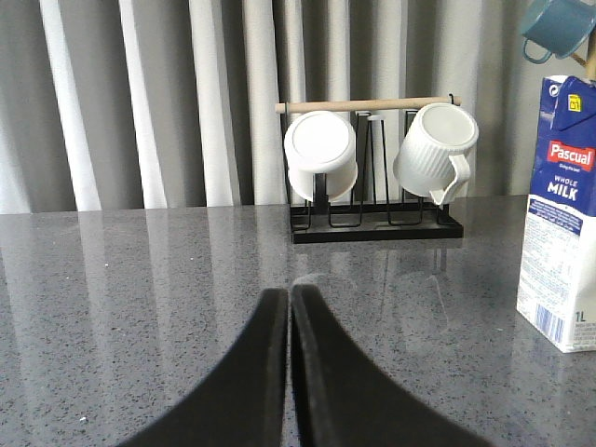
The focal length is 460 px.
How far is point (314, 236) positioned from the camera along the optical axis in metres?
0.597

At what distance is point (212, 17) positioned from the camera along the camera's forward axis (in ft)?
2.301

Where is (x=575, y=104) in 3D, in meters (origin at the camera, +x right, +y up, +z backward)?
(0.200, 0.071, -0.334)

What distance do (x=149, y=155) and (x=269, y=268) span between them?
35.3cm

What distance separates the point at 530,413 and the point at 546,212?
157mm

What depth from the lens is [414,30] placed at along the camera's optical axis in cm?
75.1

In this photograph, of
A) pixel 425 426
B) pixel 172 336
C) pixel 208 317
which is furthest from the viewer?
pixel 208 317

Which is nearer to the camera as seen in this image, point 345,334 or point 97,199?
point 345,334

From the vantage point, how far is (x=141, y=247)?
605 millimetres

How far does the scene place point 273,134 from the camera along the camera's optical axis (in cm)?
75.6

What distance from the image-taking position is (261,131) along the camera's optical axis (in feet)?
2.476

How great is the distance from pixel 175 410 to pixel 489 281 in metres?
0.465

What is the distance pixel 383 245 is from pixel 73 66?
54.8cm

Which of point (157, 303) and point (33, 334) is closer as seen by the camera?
point (33, 334)

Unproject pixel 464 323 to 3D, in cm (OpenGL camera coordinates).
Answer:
(14.3, -10.4, -39.7)

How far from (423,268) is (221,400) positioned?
1.538 ft

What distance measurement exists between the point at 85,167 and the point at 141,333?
46.1 cm

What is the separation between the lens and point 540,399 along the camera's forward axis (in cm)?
30.4

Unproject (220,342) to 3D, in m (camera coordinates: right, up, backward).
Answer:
(-0.065, -0.115, -0.379)

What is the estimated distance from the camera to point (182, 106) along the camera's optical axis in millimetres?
770

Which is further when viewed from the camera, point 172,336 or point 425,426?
point 172,336

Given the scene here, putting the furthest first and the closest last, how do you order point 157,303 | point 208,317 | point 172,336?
point 157,303 > point 208,317 > point 172,336

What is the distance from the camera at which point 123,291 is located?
48.0 cm
